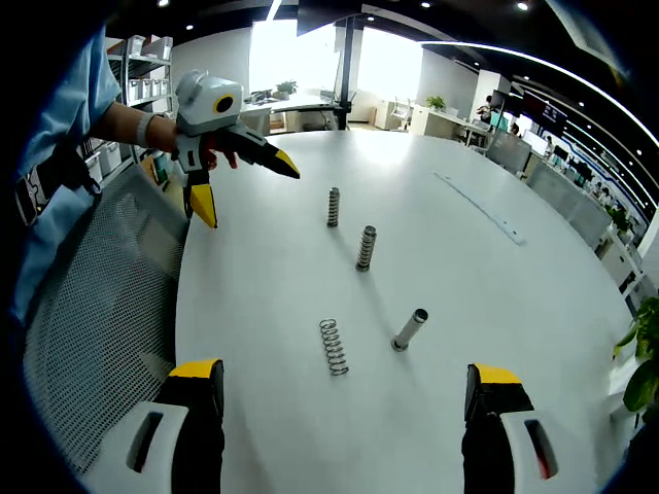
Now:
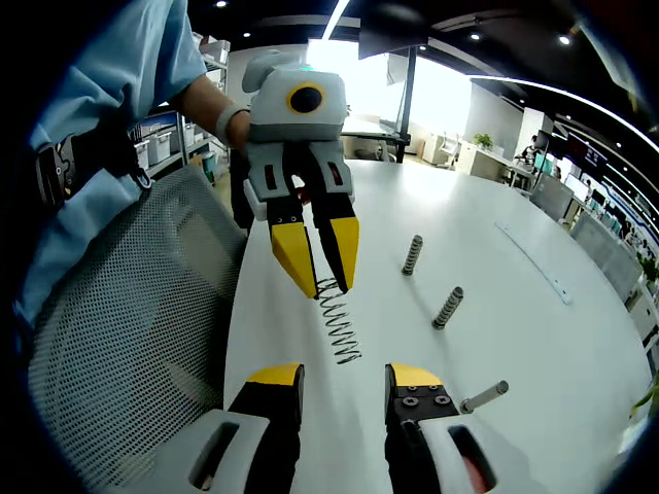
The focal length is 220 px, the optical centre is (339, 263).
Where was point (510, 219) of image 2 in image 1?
[454, 170]
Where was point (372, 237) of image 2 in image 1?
[301, 199]
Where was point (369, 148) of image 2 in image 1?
[318, 121]
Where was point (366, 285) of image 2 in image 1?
[291, 241]
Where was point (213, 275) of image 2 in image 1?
[162, 258]
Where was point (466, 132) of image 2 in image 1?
[418, 96]
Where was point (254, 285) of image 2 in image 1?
[195, 258]
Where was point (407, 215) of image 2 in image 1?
[338, 175]
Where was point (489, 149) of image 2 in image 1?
[442, 111]
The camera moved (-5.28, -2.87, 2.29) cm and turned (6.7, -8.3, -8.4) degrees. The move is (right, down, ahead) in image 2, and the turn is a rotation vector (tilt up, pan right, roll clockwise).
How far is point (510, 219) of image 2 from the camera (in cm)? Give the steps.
Match in image 1: (454, 170)
Lens distortion: too large to triangulate
Depth by eye ≈ 51.1 cm
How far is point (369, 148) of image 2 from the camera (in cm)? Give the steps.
Match in image 1: (318, 121)
Lens distortion: too large to triangulate
Depth by eye ≈ 247.0 cm
